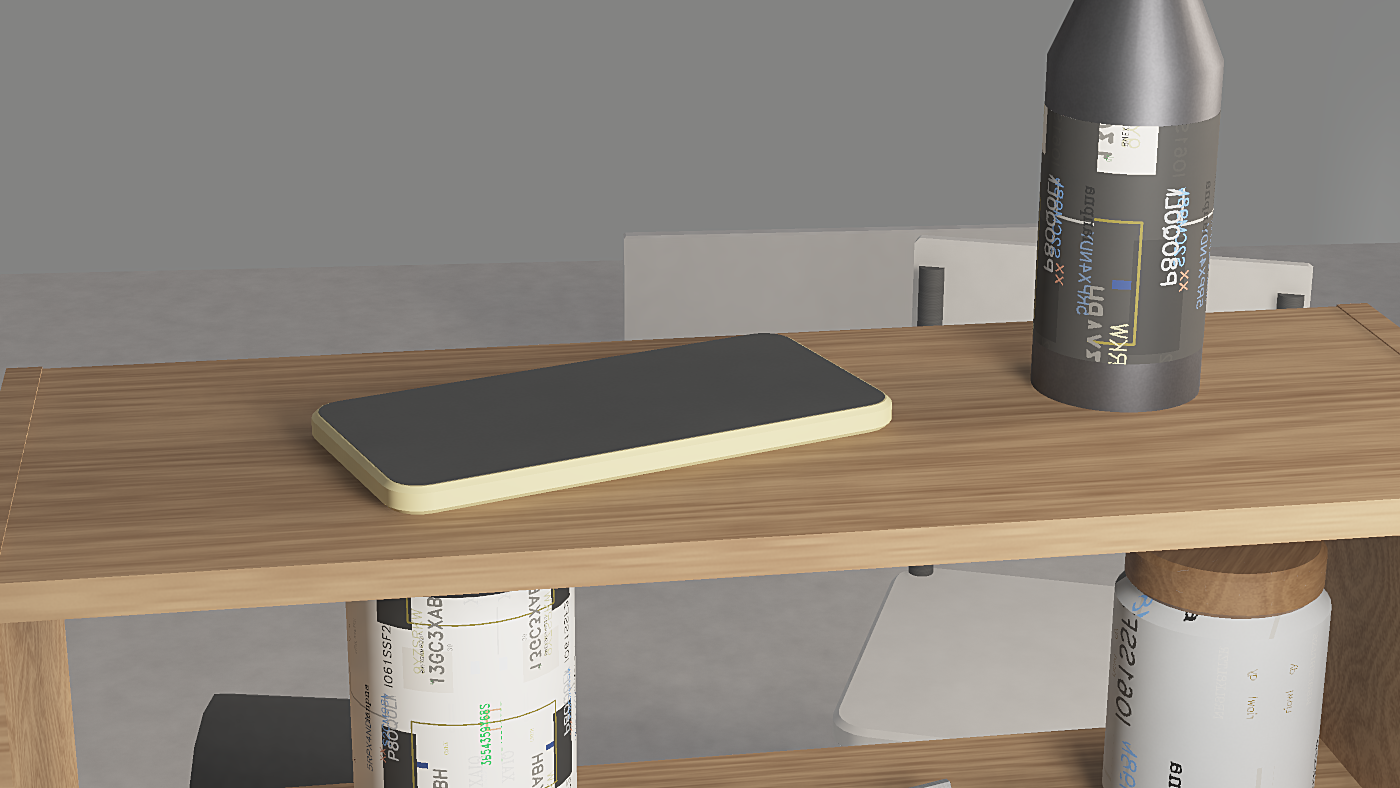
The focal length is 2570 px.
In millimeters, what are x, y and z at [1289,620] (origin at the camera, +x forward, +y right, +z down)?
(791, 181, 70)

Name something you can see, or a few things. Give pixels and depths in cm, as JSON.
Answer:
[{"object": "jar", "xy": [1217, 667], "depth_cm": 78.9}]

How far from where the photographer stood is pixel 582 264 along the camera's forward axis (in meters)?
5.587

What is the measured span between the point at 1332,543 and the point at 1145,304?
0.547ft

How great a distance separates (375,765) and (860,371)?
0.189 m

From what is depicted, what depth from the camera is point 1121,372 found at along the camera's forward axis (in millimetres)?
753

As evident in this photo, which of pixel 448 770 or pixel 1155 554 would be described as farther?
pixel 1155 554

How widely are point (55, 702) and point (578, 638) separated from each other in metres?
3.044

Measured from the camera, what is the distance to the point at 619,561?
663mm

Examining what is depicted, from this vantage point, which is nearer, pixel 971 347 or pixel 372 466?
pixel 372 466

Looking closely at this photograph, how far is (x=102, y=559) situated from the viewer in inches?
25.66

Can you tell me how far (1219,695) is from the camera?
0.792 metres

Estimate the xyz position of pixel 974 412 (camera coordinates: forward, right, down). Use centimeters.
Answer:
(75.6, 8.1, 0.5)

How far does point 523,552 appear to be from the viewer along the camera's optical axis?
65.8 centimetres

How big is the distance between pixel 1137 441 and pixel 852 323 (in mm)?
3770

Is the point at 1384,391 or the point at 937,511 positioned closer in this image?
the point at 937,511

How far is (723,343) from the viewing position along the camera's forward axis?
789 mm

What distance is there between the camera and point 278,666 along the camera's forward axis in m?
3.714
